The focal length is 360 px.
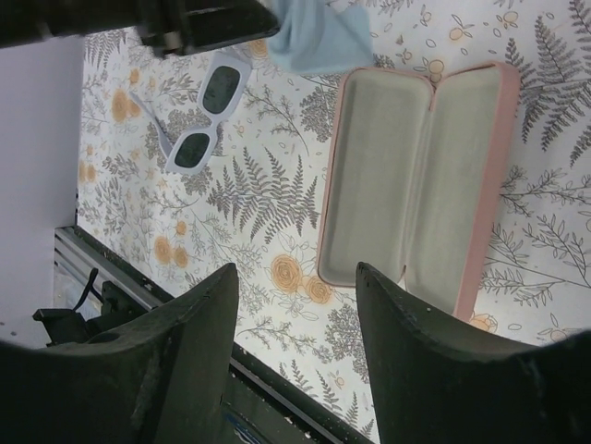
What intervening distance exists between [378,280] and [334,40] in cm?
25.8

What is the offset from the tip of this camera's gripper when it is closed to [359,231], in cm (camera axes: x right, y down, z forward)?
(5.1, -1.5, 14.6)

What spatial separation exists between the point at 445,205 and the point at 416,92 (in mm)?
89

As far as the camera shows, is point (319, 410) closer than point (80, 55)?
Yes

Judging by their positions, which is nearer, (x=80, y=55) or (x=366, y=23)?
(x=366, y=23)

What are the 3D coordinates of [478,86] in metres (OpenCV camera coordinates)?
(0.118, -0.091, 0.235)

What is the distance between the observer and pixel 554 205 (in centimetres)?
23.2

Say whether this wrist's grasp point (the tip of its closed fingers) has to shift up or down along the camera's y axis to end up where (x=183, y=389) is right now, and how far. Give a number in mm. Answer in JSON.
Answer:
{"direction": "down", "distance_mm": 17}

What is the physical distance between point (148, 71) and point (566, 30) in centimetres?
44.9

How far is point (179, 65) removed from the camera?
43.3 cm

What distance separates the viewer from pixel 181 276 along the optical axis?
47.9 cm

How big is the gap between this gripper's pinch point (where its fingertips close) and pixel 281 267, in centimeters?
22.8

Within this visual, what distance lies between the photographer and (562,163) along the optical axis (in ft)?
0.746

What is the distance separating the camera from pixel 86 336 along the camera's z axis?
0.475 metres

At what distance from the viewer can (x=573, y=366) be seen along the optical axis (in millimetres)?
36

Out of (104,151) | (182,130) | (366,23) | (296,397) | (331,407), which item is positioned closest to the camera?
(366,23)

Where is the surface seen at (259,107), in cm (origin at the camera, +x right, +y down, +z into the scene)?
(-4.1, -12.0, 36.8)

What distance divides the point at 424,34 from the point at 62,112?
0.642 m

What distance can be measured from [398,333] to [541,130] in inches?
8.51

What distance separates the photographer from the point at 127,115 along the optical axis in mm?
511

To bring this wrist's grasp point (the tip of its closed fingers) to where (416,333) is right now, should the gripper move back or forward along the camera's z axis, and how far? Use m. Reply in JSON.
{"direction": "back", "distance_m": 0.072}

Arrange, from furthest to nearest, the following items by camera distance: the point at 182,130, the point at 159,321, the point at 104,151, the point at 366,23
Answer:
the point at 104,151 → the point at 182,130 → the point at 366,23 → the point at 159,321

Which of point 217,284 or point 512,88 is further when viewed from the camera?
point 512,88

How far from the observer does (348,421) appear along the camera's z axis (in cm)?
34.7

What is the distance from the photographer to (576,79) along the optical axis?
219mm

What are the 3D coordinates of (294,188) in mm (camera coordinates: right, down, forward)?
(-5, -37, 354)

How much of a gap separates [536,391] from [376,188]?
0.852 ft
